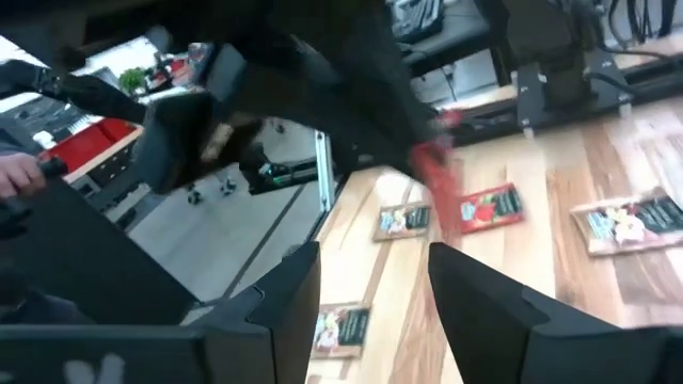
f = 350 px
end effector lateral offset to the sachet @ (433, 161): Right by 2.0 centimetres.
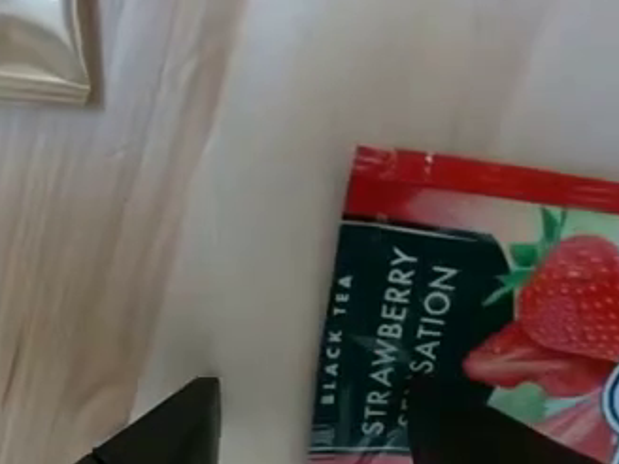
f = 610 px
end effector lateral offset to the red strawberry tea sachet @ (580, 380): Right by 4.4 centimetres.
